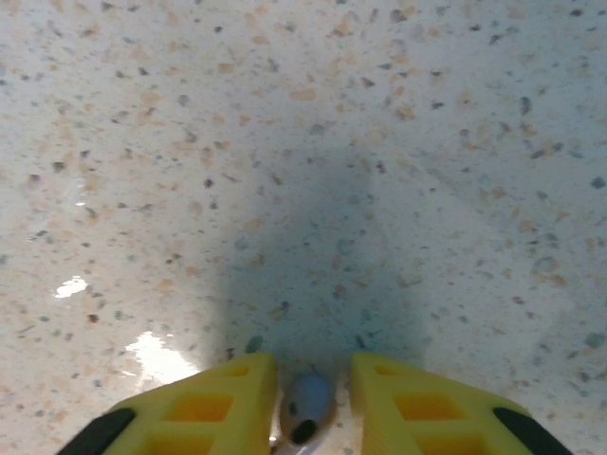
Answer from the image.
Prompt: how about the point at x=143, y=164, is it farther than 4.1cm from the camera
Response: yes

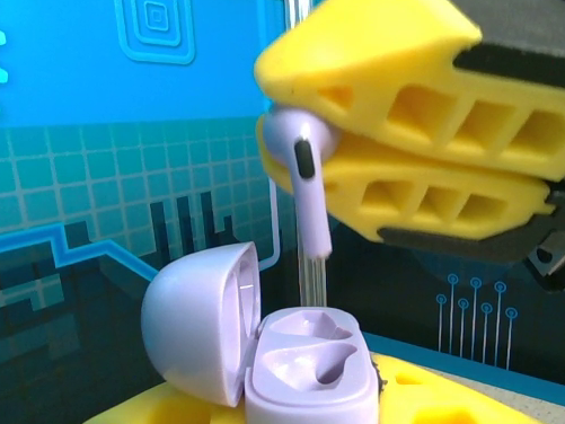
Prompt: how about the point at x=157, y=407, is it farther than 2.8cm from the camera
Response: yes

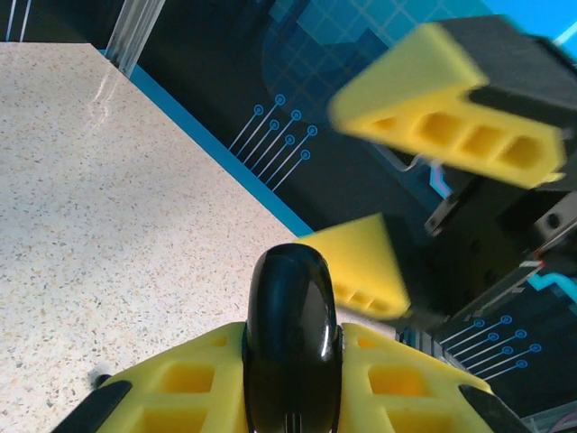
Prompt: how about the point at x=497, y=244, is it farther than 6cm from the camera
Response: yes

